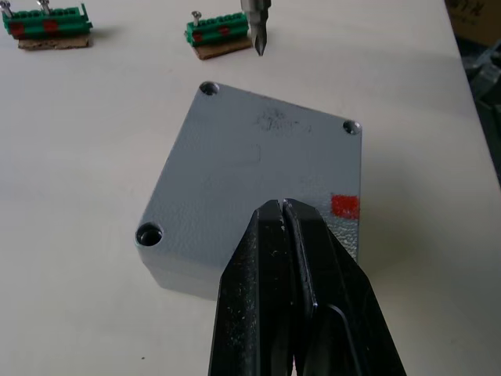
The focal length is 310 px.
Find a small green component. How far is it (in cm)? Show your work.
Location: (220, 29)
Opposite edges: (214, 18), (218, 42)
Size in pixels = sqrt((218 - 214)^2 + (42 - 18)^2) = 24 px
True size: about 1.6 cm
Distance from the camera = focal length * true size / size in pixels = 310 * 1.6 / 24 = 20.7 cm
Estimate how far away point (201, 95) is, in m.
0.13
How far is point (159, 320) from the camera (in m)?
0.13
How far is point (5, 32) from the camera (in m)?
0.20
